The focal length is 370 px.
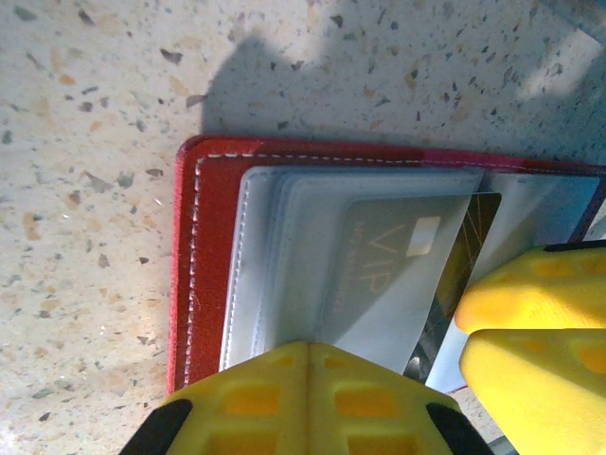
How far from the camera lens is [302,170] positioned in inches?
2.78

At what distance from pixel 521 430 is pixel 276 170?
85 mm

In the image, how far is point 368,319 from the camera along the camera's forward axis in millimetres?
97

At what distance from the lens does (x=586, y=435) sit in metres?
0.075

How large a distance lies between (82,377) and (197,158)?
0.055 metres

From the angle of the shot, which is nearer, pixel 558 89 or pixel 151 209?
pixel 151 209

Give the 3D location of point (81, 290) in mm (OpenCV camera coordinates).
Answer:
(-42, 12, 69)

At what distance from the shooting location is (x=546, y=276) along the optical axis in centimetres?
11.5

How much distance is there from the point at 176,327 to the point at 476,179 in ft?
0.263

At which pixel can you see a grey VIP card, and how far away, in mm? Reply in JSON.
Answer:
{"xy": [389, 270], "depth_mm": 92}

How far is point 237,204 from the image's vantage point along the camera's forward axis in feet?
0.225

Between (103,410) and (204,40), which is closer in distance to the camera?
(204,40)

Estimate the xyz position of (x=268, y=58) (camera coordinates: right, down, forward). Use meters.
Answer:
(-0.006, -0.030, 0.065)

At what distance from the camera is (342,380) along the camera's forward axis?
0.231 feet

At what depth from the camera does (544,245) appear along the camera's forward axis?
0.130 metres

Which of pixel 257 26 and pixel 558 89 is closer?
pixel 257 26

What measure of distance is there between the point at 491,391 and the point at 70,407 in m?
0.100

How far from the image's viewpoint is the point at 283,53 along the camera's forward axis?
66 millimetres
